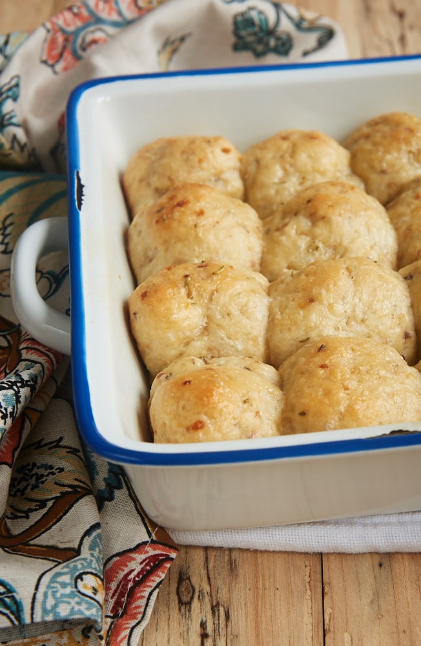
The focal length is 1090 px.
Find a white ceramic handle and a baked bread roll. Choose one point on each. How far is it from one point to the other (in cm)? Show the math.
White ceramic handle: pixel (27, 285), depth ~ 54.6 cm
Baked bread roll: pixel (339, 307), depth ~ 53.4 cm
Gap across the image ~ 15.6 cm
Depth gap = 54.6 - 53.4 = 1.2 cm
Straight-line distance = sqrt(gap across the image**2 + depth gap**2) = sqrt(15.6**2 + 1.2**2) = 15.6 cm
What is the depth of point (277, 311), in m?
0.541
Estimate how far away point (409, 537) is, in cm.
51.7
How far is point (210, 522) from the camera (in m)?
0.508
